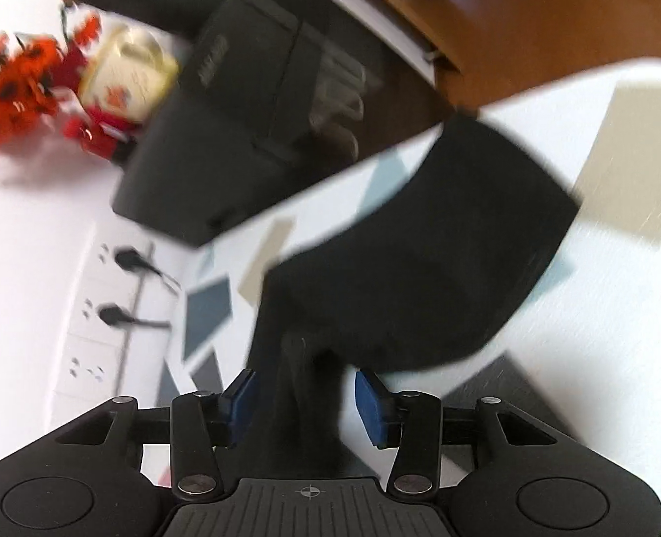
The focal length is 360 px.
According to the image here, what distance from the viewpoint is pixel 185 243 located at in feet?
1.636

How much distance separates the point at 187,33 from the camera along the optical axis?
1.110ft

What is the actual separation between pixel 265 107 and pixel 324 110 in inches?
2.72

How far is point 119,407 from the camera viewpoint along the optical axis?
78 millimetres

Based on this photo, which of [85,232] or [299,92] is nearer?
[299,92]

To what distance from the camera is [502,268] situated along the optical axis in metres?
0.144

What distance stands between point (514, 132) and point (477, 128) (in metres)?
0.020

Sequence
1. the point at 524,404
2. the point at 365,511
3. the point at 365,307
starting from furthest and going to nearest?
the point at 365,307
the point at 524,404
the point at 365,511

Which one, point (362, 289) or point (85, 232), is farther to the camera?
point (85, 232)

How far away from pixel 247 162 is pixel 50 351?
37.0 centimetres

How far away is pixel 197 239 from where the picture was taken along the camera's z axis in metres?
0.480

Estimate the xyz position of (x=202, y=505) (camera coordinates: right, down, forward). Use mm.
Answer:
(-20, 38, 48)

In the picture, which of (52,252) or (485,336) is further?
(52,252)

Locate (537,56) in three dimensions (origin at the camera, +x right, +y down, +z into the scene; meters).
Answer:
(0.790, -0.803, 1.046)

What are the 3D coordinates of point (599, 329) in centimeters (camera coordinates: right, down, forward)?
(9.6, 2.0, 10.4)

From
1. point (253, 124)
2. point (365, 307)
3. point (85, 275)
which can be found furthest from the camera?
point (85, 275)

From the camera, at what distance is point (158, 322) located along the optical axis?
0.486 metres

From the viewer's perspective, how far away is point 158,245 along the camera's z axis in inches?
20.08

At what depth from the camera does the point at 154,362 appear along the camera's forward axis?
0.473 meters

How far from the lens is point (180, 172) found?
338 mm

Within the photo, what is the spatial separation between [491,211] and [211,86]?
224 mm

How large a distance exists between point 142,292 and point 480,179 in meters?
0.476

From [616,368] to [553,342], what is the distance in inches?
1.11
